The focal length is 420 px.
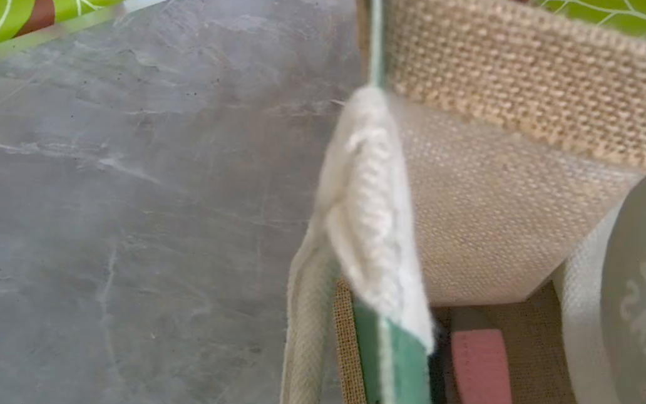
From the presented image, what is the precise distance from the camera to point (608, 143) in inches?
3.81

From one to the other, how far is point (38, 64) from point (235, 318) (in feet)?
0.792

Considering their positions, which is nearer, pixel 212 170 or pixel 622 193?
pixel 622 193

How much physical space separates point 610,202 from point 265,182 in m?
0.250

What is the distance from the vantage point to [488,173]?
0.371 ft

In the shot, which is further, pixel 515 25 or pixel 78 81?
pixel 78 81

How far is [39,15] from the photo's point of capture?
0.406 m

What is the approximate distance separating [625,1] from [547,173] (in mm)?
372

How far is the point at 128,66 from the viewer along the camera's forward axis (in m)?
0.373

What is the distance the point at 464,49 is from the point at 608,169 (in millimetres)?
51

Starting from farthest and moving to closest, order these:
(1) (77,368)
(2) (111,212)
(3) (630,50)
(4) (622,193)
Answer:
(2) (111,212)
(1) (77,368)
(4) (622,193)
(3) (630,50)

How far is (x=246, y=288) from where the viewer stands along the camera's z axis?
0.957 feet

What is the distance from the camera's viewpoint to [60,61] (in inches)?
14.63

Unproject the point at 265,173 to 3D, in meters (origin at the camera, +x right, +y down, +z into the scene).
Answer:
(-0.040, -0.018, 0.333)

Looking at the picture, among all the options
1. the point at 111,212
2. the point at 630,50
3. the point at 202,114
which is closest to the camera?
the point at 630,50

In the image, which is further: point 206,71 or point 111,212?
point 206,71

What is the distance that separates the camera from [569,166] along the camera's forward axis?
0.106 m

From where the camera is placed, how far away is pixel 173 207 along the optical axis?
0.318 meters

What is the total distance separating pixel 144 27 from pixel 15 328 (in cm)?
23.7

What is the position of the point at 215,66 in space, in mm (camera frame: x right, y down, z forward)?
(-83, -100, 378)

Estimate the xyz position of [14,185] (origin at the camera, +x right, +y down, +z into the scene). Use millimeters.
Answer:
(-203, -7, 322)

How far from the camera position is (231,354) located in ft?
0.891
